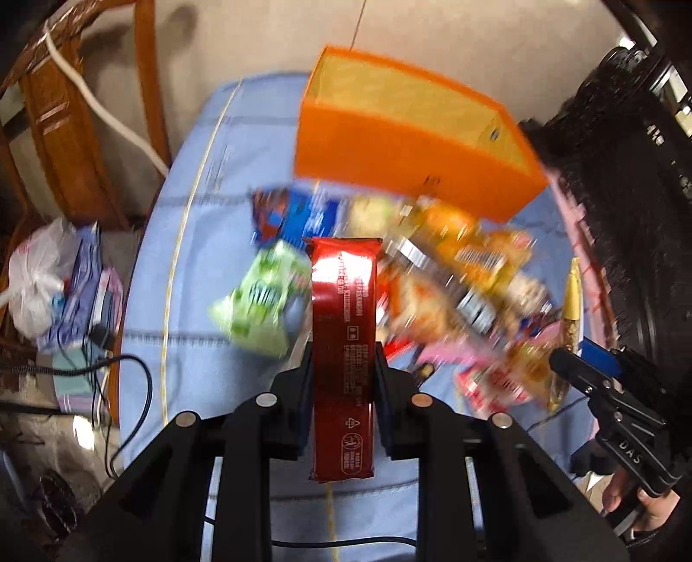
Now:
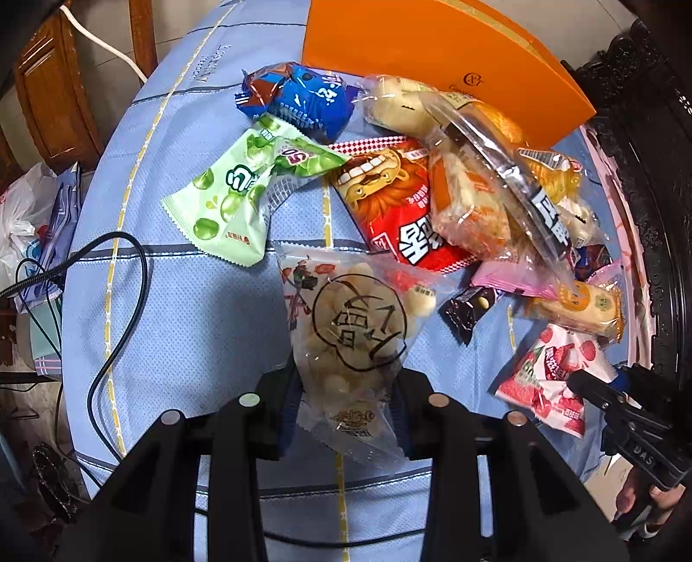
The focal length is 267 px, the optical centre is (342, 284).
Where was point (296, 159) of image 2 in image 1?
[297, 284]
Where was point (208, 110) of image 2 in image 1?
[225, 220]
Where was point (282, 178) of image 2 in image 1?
[288, 297]
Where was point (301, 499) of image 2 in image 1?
[306, 505]
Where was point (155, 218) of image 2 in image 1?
[196, 314]
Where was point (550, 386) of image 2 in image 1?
hidden
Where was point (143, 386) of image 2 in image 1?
hidden
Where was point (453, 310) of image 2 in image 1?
hidden
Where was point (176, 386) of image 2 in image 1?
hidden
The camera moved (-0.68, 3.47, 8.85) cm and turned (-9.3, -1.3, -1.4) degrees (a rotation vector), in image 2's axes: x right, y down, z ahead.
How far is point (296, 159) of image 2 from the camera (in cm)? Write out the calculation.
Match in image 1: (297, 284)
Lens distortion: too large to triangulate
Depth by eye ≈ 14.3 cm
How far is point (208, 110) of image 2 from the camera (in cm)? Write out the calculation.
Match in image 1: (225, 220)
Lens distortion: too large to triangulate
Depth by eye ≈ 17.4 cm
